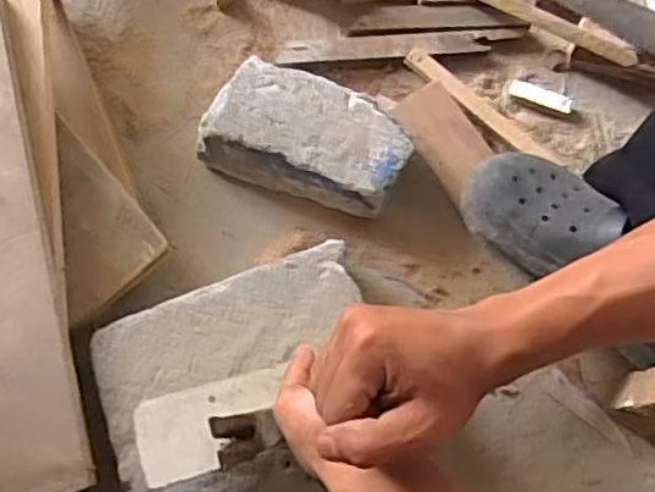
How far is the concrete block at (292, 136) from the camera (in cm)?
76.1
